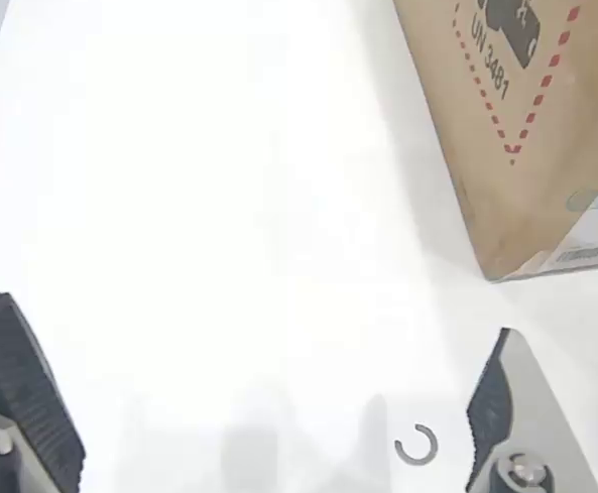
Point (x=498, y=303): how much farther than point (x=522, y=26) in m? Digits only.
0.058
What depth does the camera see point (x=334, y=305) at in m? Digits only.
0.256
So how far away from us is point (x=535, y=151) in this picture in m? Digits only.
0.196
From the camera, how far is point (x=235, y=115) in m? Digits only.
0.333
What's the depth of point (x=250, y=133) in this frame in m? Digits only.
0.324
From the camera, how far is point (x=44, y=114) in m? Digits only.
0.348
